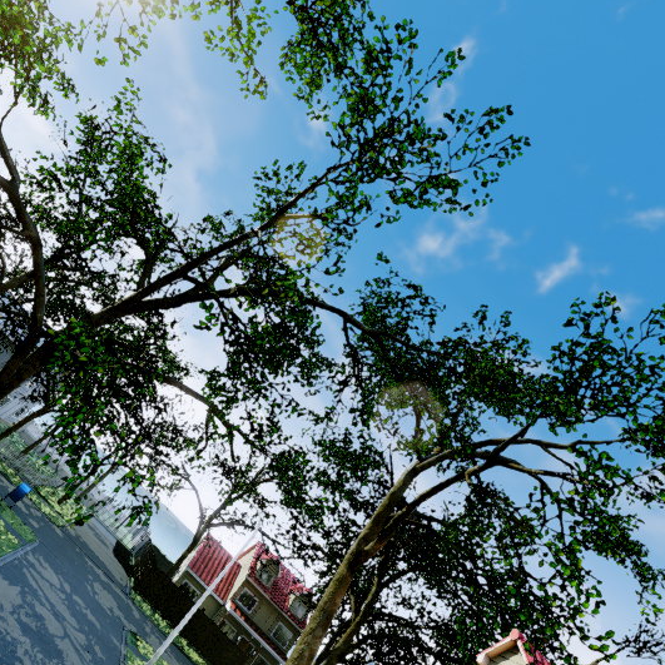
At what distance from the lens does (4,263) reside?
19875mm

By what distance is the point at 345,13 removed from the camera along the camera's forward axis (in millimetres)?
14277

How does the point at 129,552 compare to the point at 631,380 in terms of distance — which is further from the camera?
the point at 129,552

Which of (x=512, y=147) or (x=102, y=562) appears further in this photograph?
(x=102, y=562)

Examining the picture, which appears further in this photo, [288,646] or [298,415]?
[288,646]

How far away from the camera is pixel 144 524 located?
241 inches

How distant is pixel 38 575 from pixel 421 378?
73.2ft

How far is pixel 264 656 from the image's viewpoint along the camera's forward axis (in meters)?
40.9

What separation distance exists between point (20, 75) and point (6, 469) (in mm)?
28177

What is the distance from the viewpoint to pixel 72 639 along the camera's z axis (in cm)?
1661

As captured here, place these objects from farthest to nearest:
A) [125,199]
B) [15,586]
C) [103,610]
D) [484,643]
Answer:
[103,610]
[484,643]
[15,586]
[125,199]

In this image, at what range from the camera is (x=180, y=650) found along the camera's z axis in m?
30.8

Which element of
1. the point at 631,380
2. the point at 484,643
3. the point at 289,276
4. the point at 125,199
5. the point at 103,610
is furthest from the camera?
the point at 103,610

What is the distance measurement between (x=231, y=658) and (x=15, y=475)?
76.1 feet

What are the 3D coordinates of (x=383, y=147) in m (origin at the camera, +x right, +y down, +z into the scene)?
(0.95, -3.37, 7.04)

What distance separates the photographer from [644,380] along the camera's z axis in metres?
14.4

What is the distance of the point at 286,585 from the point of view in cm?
4542

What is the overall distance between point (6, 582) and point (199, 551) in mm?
30256

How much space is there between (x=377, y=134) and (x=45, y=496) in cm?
4137

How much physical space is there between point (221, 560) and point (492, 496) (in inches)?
1469

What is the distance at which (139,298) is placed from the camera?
9.69 metres

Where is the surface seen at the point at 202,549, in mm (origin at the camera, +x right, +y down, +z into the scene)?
(-13449, 22449, 43593)

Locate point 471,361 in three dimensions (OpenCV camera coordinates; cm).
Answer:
(311, 60, 880)
